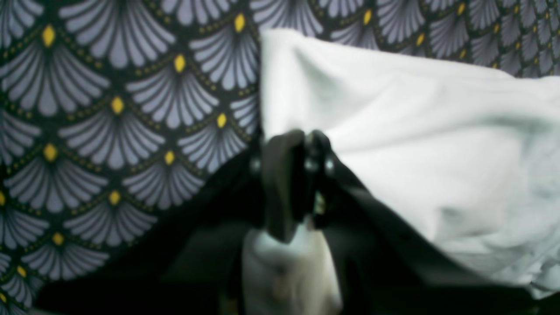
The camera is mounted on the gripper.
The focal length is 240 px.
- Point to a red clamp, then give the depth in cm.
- I can't see the red clamp here.
